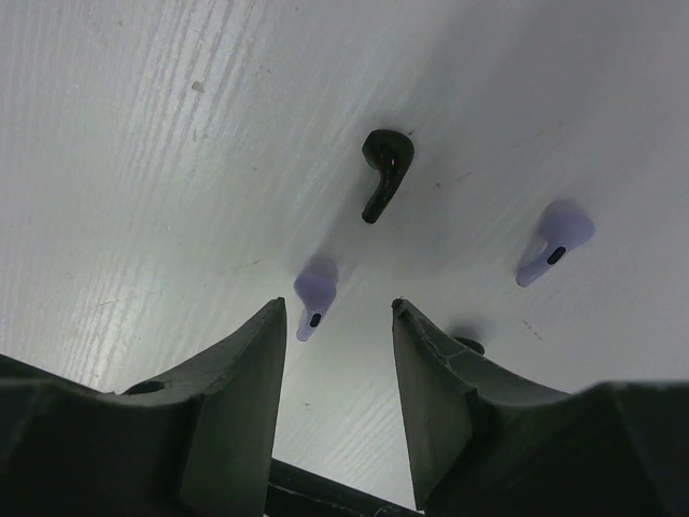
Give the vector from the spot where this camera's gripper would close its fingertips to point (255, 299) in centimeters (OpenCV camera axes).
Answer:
(-3.4, -0.1, 2.0)

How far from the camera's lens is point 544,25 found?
0.399 feet

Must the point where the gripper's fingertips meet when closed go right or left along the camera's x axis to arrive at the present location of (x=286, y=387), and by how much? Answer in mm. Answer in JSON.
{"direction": "left", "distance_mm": 24}

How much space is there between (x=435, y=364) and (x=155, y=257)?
4.69 inches

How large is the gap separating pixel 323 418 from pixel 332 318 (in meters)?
0.059

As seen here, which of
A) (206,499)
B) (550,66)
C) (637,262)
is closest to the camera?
(206,499)

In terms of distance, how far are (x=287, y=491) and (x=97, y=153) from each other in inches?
7.51

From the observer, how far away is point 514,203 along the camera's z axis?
14.7 cm

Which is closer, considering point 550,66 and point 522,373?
point 550,66

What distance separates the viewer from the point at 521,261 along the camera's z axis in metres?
0.158

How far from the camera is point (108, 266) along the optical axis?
0.163 meters

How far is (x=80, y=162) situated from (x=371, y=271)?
0.110 meters

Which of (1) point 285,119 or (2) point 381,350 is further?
(2) point 381,350

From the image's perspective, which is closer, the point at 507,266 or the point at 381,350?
the point at 507,266

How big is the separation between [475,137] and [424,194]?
0.025m

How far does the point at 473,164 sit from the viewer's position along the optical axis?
14.1cm

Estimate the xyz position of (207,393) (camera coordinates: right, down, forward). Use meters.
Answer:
(-0.023, 0.022, 0.069)

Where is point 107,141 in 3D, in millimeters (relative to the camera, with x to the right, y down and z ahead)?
(-80, -40, 140)

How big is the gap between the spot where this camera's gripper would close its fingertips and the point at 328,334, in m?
0.031

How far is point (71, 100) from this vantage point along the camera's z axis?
0.440 ft

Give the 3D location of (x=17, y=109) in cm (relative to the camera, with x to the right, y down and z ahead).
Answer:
(-10.7, -4.9, 13.6)

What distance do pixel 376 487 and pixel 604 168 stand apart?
188 millimetres

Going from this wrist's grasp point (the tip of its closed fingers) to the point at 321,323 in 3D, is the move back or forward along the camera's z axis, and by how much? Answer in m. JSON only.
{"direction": "forward", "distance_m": 0.024}

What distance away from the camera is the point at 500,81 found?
0.129 meters

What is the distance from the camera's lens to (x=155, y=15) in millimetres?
122

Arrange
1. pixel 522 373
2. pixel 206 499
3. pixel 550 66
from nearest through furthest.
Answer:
pixel 206 499 → pixel 550 66 → pixel 522 373

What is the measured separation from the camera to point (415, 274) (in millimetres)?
162
